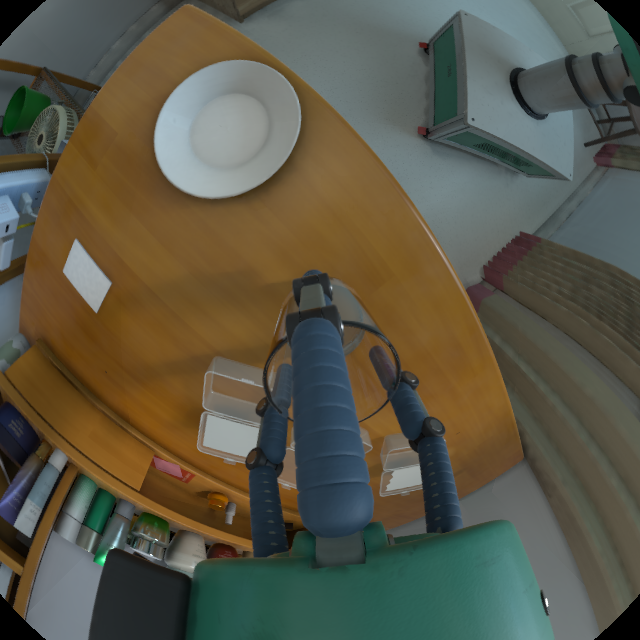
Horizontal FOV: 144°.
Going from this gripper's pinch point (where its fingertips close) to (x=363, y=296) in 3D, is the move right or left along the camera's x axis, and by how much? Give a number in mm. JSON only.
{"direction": "right", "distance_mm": 32}

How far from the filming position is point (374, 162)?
0.17 m

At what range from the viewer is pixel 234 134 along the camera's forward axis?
0.14m

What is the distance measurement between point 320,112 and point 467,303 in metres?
0.22

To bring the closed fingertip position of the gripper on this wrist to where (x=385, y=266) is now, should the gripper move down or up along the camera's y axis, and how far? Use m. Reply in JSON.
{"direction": "up", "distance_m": 0.063}

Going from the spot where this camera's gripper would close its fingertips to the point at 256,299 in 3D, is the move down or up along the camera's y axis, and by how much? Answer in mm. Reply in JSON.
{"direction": "up", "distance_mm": 36}

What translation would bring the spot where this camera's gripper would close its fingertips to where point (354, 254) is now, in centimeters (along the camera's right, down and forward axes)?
(2.3, -7.1, 2.4)

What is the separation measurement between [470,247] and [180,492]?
127.1cm

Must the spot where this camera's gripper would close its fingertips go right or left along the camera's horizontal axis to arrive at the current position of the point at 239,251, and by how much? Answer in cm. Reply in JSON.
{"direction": "left", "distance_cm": 7.0}

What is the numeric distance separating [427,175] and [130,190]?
97.6 cm

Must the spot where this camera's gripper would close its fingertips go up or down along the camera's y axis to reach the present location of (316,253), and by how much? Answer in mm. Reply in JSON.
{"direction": "up", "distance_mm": 71}

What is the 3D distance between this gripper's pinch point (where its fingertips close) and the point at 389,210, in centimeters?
11.7

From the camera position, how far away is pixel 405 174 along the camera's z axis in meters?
0.81

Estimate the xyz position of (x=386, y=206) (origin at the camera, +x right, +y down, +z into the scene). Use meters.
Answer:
(0.052, -0.089, 0.182)

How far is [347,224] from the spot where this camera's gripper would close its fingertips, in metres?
0.10

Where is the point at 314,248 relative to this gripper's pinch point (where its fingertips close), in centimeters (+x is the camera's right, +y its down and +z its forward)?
(-0.9, -7.5, 2.0)

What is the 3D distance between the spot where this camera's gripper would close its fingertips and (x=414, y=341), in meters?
0.11

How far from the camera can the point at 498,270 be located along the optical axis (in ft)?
2.90

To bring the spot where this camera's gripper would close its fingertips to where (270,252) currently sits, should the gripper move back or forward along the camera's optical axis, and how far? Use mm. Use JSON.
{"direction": "forward", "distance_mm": 20}

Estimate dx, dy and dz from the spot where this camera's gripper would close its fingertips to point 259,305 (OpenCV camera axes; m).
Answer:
(-0.057, -0.031, 0.040)
